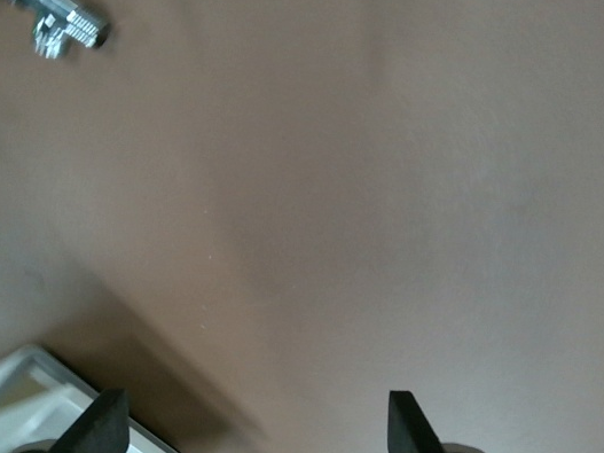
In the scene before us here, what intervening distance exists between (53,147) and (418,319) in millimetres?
296

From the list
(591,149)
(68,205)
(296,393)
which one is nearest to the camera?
(591,149)

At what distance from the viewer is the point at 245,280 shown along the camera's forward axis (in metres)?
0.35

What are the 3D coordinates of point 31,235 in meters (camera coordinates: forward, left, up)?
(0.379, 0.237, -0.008)

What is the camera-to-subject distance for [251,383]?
42.7cm

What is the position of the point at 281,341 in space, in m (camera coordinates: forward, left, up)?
(0.380, 0.018, -0.099)

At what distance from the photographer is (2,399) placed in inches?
16.90

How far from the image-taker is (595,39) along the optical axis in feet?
0.69

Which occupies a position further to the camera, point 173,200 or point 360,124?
point 173,200

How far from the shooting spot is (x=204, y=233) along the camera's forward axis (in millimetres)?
331

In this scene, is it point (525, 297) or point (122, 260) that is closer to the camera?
point (525, 297)

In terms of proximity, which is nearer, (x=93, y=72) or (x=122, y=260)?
(x=93, y=72)

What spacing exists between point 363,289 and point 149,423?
0.37 meters

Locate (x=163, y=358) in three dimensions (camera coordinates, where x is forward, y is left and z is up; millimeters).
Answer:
(438, 140, -133)

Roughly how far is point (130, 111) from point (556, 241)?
0.28 m

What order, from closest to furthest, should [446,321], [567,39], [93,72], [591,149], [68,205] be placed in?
[567,39]
[591,149]
[93,72]
[446,321]
[68,205]

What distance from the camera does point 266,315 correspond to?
36.6 cm

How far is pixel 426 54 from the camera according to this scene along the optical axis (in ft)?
0.75

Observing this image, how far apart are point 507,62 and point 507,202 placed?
8.0 cm

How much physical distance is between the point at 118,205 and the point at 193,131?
0.10 meters

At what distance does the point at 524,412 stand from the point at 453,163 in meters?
0.23

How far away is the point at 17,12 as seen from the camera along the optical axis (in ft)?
0.87

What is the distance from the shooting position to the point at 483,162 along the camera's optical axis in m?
0.25
